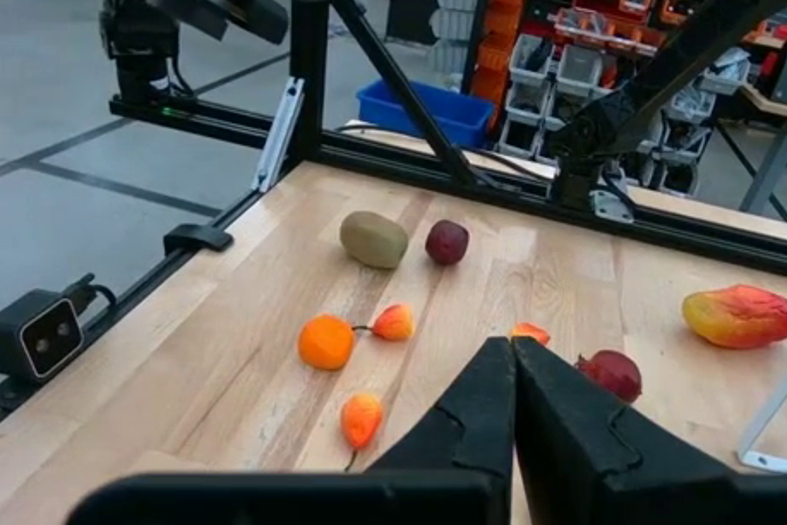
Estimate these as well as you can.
1. Let me know whether the brown-green oval fruit at x=372, y=235 exceeds 20 centimeters in width. True or false?
false
2. closer to camera: the red fruit at x=609, y=366 or the brown-green oval fruit at x=372, y=235?
red fruit
